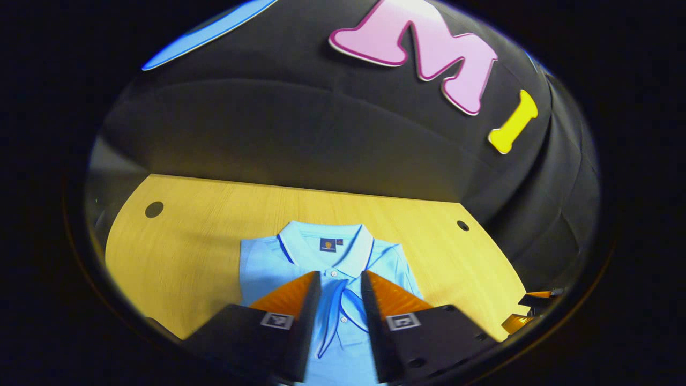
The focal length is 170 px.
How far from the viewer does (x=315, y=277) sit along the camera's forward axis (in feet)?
0.45

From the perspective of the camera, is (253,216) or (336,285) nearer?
(336,285)

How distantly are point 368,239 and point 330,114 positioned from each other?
0.24 metres

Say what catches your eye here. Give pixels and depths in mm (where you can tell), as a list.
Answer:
- light blue polo shirt (268, 262): 211 mm
- wooden table (187, 241)

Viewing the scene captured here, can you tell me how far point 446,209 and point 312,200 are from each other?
426 mm

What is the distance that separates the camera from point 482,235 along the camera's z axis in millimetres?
422

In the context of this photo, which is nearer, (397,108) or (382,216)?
(397,108)

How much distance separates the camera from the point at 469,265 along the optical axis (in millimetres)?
297

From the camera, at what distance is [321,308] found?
6.86 inches

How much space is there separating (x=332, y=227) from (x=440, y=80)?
36.0 centimetres

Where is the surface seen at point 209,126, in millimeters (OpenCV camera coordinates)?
(-218, -126, 187)

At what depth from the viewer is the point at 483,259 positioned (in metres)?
0.32

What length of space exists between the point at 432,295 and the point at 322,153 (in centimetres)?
34.1

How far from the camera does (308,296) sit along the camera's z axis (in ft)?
0.34

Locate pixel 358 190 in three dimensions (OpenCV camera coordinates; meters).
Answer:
(0.027, -0.016, 0.400)

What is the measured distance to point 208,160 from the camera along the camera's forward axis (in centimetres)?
24.3

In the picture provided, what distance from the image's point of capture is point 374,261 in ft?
0.88

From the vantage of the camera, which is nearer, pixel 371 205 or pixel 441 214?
pixel 371 205
